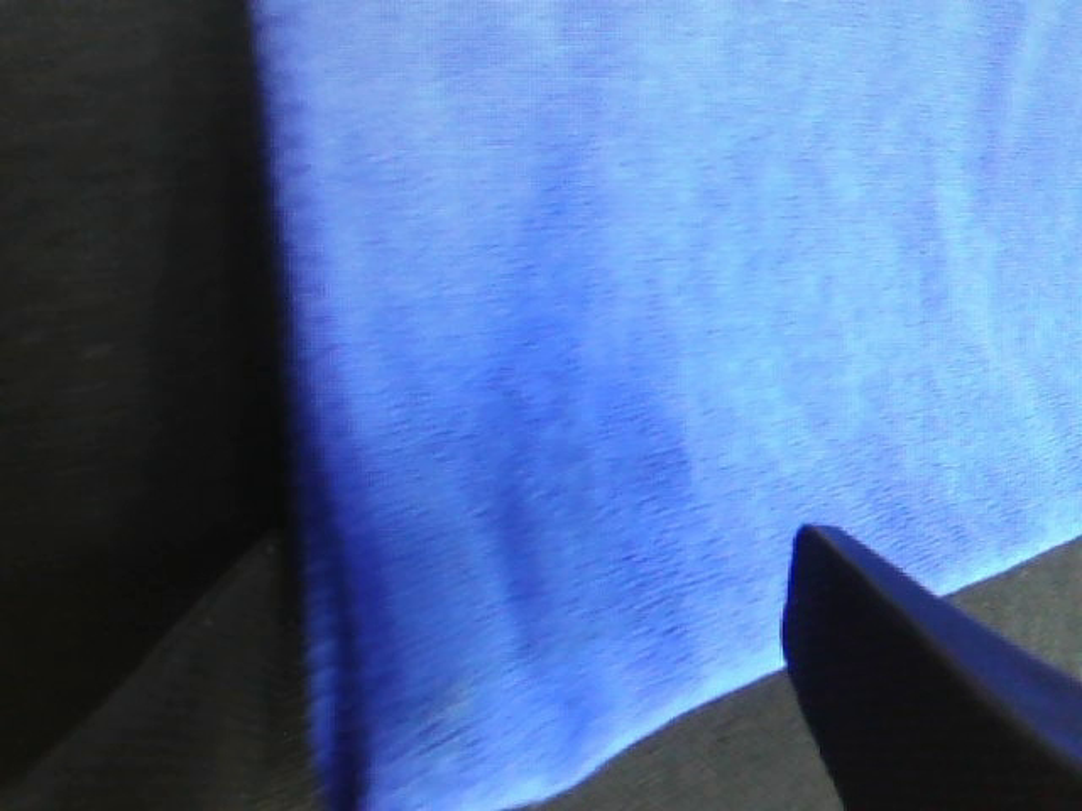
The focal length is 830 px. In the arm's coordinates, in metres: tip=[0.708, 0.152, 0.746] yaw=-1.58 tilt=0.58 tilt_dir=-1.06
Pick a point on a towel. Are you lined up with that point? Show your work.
Towel: pixel (678, 338)
Going straight down, the gripper lands at: (495, 562)
Gap right in the image ≈ 0.043 m
Gap up in the image ≈ 0.034 m
Image right, in the arm's axes = (cos(yaw), sin(yaw)) = (cos(-1.58), sin(-1.58)) = (-0.009, -1.000)
Image up, in the arm's axes = (-sin(yaw), cos(yaw)) = (1.000, -0.009)
Move = gap right × image right + gap up × image up = 0.043 × (-0.009, -1.000) + 0.034 × (1.000, -0.009) = (0.034, -0.043) m
Goal = tip + move = (0.708, 0.152) + (0.034, -0.043) = (0.742, 0.109) m
Length of the move = √(0.034² + (-0.043)²) = 0.055 m
Lined up (within 0.02 m)? 0.055 ≥ 0.02, so no
